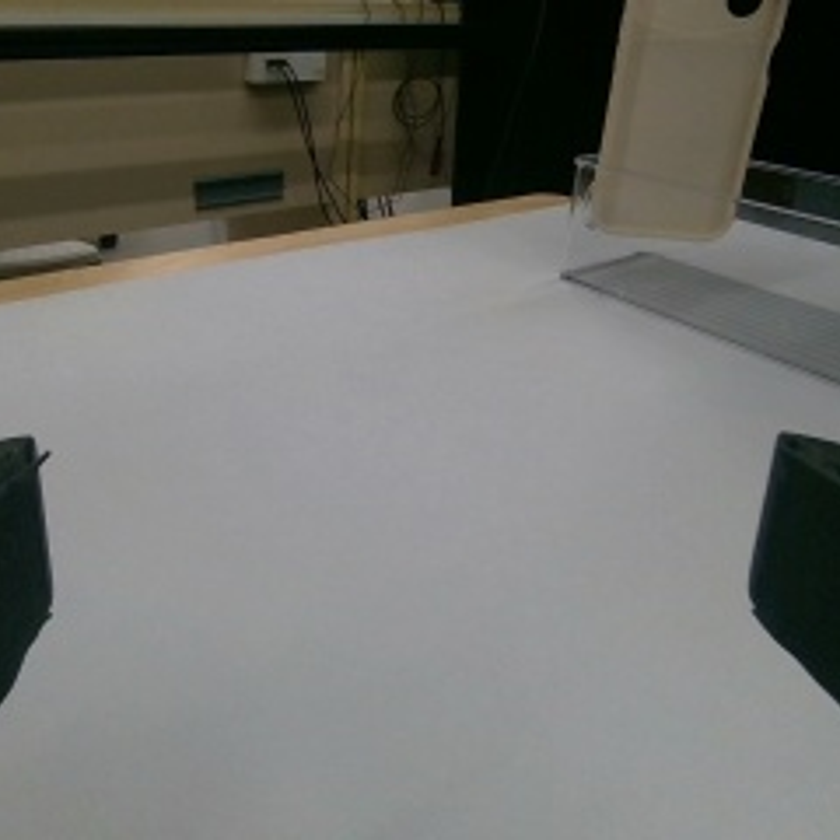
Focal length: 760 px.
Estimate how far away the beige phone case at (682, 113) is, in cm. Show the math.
Actual span ~ 7.7 cm
Opposite edges: (611, 101), (753, 126)
Apparent span = sqrt((753 - 611)**2 + (126 - 101)**2) = 144 px
Depth = focal length * actual span / apparent span = 760 * 7.7 / 144 = 40.6 cm
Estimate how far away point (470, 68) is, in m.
1.543
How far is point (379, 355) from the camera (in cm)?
38.0
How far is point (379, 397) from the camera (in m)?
0.341
